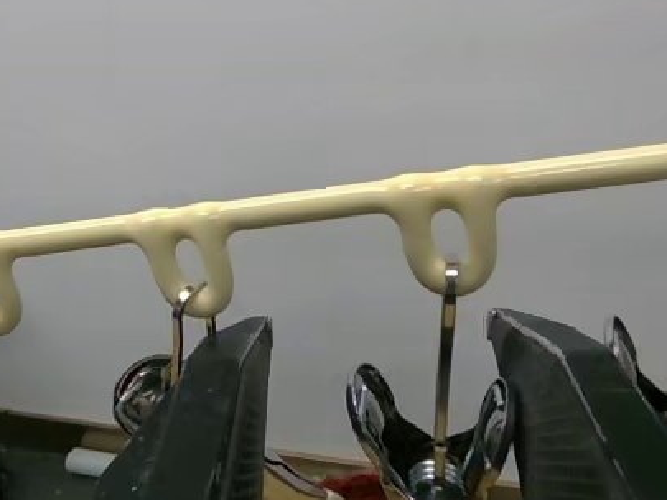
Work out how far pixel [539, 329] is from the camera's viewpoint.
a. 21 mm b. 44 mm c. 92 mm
c.
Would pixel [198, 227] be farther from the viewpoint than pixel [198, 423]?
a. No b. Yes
b.
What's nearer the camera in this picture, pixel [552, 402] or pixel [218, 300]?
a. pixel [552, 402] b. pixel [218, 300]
a.
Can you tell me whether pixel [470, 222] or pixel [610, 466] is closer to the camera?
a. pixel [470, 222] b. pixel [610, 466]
b.
